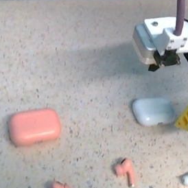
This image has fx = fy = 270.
The shut salmon case seen at (x=35, y=126) appears at a camera distance of 31.8 centimetres.
The breadth of the shut salmon case seen at (x=35, y=126) is about 4.1 centimetres.
The object referred to as the shut salmon case seen at (x=35, y=126) is roughly 5.9 centimetres long.
